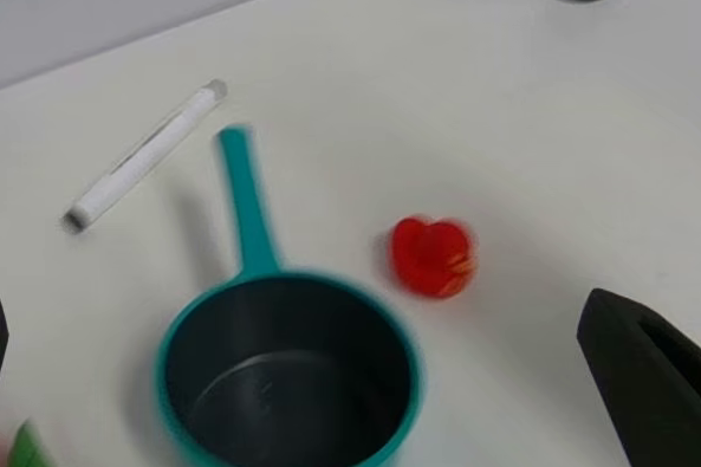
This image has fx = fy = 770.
Range to the duck @ 433,258? Reply in plain English.
Answer:
The range from the camera to the duck @ 433,258 is 15.6 in.
What's the duck @ 433,258's width? Reply in plain English.
Answer:
The breadth of the duck @ 433,258 is about 1.8 in.
The duck @ 433,258 is how far from the pot @ 290,401? Reply in plain English.
Answer:
The distance of the pot @ 290,401 from the duck @ 433,258 is about 4.2 in.
